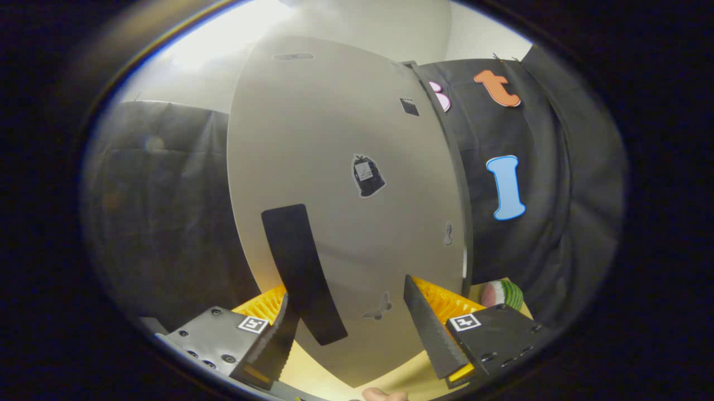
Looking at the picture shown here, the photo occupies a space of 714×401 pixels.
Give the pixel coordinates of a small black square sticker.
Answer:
(409, 106)

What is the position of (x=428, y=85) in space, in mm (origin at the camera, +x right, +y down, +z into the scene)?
(146, -311, 297)

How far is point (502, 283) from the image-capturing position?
0.494m

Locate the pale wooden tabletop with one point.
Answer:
[392,376]

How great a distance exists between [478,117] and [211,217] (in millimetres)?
1276

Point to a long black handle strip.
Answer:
(298,267)

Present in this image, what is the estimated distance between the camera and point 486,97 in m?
0.517

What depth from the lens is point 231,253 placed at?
0.676 meters

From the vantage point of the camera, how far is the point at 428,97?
29.5 centimetres

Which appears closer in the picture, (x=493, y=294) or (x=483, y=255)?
(x=493, y=294)

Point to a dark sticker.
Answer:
(367, 176)

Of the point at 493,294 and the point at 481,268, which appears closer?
the point at 493,294

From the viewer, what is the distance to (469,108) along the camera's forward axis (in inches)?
23.06

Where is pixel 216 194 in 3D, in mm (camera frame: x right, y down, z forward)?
(-670, -69, 642)

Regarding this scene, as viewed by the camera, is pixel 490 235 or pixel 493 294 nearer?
pixel 493 294

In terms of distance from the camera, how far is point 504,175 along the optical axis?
575 mm

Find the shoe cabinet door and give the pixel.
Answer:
(346, 167)

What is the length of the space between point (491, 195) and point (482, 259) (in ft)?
1.123

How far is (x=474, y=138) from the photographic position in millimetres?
614

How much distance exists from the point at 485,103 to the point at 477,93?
7.3cm

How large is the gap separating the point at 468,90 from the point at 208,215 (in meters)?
1.344

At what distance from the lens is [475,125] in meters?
0.595

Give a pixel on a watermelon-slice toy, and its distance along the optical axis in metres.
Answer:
(502,294), 0.436 metres
